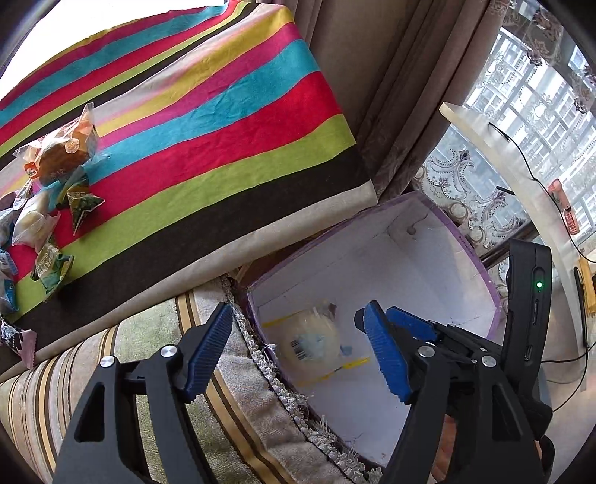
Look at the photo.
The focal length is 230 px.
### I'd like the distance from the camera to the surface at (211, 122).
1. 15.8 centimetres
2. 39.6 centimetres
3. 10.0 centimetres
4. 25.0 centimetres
4

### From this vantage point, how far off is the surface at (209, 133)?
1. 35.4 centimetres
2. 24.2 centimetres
2

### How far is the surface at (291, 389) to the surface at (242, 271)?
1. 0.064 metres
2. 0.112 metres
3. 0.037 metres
2

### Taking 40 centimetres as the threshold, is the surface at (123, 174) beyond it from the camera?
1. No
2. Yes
1

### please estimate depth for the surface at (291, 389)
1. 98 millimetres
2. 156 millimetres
2

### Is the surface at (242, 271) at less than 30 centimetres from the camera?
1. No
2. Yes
2

